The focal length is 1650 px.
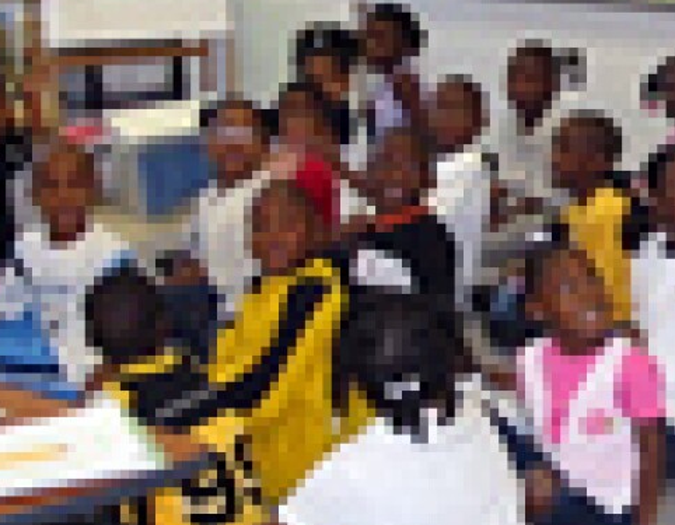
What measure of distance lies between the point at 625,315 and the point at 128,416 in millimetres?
1431

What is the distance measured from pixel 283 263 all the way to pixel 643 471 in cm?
77

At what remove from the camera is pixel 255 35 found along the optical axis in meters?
6.95

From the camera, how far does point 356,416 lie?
2.69 metres

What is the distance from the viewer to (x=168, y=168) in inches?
234

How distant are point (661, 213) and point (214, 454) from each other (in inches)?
63.9

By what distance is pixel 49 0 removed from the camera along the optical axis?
5995 millimetres

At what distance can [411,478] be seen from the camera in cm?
227

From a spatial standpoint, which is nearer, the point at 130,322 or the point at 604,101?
the point at 130,322

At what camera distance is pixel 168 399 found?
2556 millimetres

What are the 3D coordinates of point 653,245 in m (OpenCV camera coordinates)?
(0.66, -0.04, 3.45)

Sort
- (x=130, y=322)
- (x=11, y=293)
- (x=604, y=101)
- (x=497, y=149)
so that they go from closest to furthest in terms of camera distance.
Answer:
(x=130, y=322) → (x=11, y=293) → (x=497, y=149) → (x=604, y=101)

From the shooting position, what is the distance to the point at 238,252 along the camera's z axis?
3.66 m

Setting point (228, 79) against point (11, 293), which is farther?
point (228, 79)

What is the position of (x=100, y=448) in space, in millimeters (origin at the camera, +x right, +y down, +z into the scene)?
(-314, 246, 2207)

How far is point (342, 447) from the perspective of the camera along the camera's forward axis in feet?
7.55

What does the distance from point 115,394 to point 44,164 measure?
1241mm

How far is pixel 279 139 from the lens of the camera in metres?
4.12

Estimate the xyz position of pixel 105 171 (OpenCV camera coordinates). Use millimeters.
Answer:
(-830, -327, 5952)

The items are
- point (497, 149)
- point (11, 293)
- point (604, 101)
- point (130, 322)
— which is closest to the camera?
point (130, 322)

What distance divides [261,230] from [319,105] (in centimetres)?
119

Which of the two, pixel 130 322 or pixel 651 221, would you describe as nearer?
pixel 130 322

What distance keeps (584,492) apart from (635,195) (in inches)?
45.1
